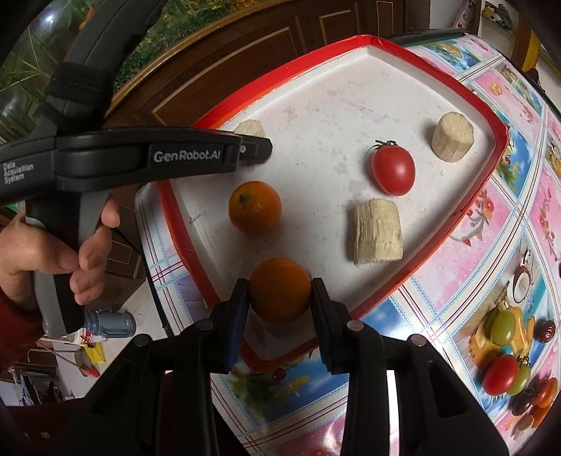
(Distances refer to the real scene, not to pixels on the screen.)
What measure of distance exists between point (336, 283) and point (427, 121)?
16.7 centimetres

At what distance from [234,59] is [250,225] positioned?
0.842 metres

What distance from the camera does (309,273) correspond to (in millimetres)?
135

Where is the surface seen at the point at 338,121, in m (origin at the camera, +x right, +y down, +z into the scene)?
(0.052, -0.095, 0.164)

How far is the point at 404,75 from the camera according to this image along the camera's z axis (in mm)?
164

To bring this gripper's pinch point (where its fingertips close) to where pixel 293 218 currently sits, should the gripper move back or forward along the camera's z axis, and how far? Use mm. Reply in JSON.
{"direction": "forward", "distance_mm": 19}

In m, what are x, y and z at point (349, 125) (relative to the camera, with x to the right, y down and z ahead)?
(0.061, -0.090, 0.160)

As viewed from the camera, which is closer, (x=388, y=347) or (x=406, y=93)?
(x=388, y=347)

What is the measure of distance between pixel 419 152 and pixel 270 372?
19.6 cm

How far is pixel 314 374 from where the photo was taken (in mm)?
115

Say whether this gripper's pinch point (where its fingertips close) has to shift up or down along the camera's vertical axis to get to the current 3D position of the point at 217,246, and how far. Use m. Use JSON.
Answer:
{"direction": "up", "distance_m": 0.025}

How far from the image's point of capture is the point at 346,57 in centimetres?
18.4

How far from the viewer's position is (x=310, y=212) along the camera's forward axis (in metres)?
0.146

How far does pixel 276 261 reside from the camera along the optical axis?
11.8 cm

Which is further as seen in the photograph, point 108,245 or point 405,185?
point 405,185

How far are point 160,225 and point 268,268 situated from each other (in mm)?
116

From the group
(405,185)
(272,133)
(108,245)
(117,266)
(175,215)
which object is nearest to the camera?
(108,245)

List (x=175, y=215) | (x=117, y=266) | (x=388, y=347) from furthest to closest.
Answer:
(x=117, y=266) → (x=175, y=215) → (x=388, y=347)

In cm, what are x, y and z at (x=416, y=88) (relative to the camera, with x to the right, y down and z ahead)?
(14.7, -15.1, 15.6)

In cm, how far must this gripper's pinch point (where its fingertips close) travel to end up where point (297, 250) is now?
2.9

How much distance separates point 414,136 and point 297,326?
0.173 metres

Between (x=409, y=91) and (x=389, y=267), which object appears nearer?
(x=389, y=267)

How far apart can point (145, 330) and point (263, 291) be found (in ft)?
4.277

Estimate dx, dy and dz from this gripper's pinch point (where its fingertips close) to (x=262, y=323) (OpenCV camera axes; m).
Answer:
(-0.011, 0.023, 0.002)

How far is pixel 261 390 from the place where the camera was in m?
0.114

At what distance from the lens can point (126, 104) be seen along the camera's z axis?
51.4 cm

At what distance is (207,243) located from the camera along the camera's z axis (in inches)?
6.32
